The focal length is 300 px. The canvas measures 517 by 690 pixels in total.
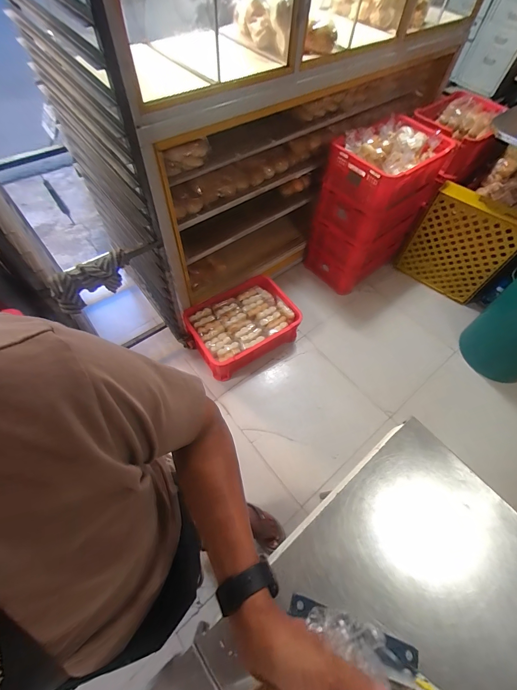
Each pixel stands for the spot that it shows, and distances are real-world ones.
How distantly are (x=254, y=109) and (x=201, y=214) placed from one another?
16.36 inches

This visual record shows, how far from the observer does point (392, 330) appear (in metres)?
1.746

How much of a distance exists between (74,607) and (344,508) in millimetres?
510

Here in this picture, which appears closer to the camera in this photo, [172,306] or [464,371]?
[172,306]

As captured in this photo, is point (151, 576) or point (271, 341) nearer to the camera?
point (151, 576)

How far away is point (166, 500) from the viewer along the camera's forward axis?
0.429 meters

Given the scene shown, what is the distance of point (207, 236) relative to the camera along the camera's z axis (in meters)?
1.358

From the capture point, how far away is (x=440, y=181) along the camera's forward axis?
1556mm

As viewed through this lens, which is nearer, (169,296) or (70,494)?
(70,494)

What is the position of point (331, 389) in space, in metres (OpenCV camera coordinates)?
(0.358, 0.217, 1.485)

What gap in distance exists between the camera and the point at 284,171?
1453 millimetres

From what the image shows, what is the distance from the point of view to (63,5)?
2.257ft

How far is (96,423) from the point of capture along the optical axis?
0.611 feet

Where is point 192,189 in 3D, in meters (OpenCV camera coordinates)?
(-0.265, -0.630, 1.221)

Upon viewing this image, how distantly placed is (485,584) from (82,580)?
2.261 feet

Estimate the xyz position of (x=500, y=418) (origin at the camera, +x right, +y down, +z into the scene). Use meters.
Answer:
(1.201, 0.363, 1.497)

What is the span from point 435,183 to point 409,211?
17.6 centimetres

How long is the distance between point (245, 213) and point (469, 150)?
1141 mm

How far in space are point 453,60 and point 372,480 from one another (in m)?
2.040

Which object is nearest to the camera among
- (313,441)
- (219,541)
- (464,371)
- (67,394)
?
(67,394)

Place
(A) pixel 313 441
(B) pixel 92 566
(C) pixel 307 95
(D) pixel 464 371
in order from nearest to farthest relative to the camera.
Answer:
(B) pixel 92 566, (C) pixel 307 95, (A) pixel 313 441, (D) pixel 464 371

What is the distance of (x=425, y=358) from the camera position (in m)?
1.634

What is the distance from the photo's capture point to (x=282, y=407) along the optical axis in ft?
4.781
